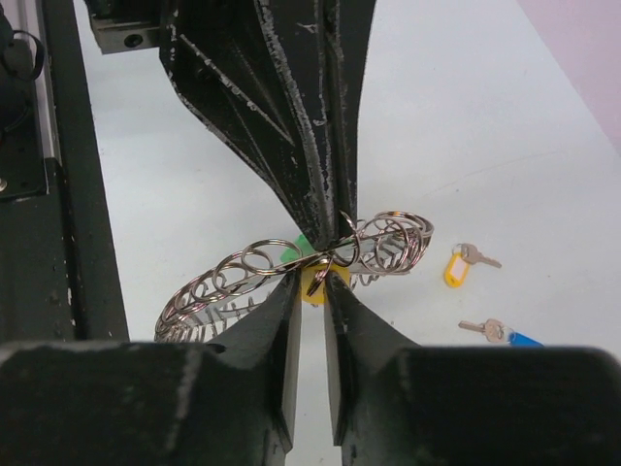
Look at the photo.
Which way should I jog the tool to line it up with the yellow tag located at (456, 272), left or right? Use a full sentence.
Relative to the gripper, the yellow tag located at (456, 272) is on the right.
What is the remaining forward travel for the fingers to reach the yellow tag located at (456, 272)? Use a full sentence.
Looking down the gripper's axis, the fingertips are behind the yellow tag located at (456, 272) by 15.6 cm.
